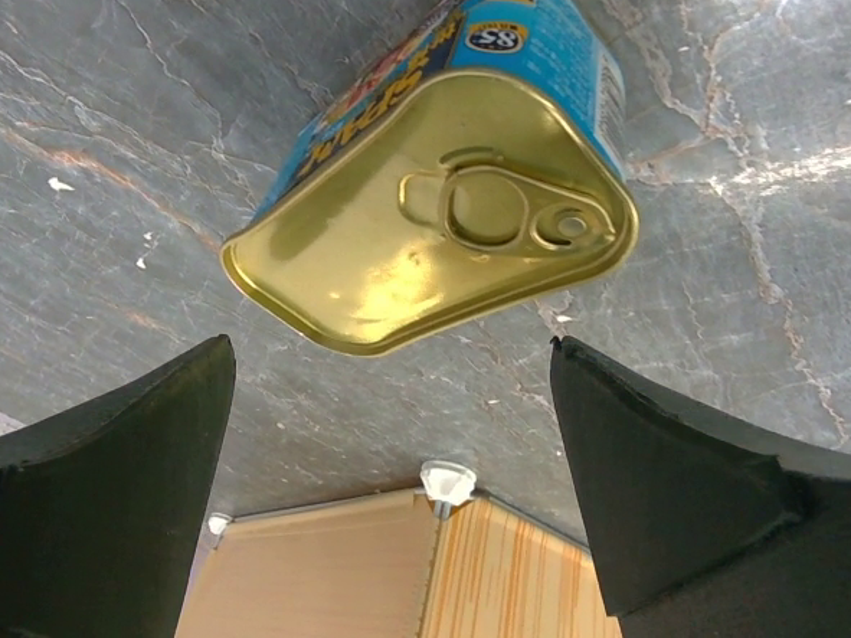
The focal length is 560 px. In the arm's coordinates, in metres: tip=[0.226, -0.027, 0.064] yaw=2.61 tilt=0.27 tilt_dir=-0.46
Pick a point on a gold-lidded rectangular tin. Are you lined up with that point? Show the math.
Gold-lidded rectangular tin: pixel (457, 192)
Spot straight below the gripper: (397, 334)
Gap right in the picture ≈ 0.011 m
Gap up in the picture ≈ 0.053 m
Picture right, in the arm's axes = (cos(yaw), sin(yaw)) = (cos(2.61), sin(2.61)) = (-0.862, 0.507)
Picture up, in the arm's axes = (-sin(yaw), cos(yaw)) = (-0.507, -0.862)
Move = gap right * picture right + gap up * picture up = 0.011 * (-0.862, 0.507) + 0.053 * (-0.507, -0.862) = (-0.036, -0.040) m
Target = tip + move = (0.226, -0.027) + (-0.036, -0.040) = (0.190, -0.067) m
Length of the move = sqrt((-0.036)^2 + (-0.040)^2) = 0.054 m
Lined up (within 0.02 m)? 0.054 >= 0.02, so no
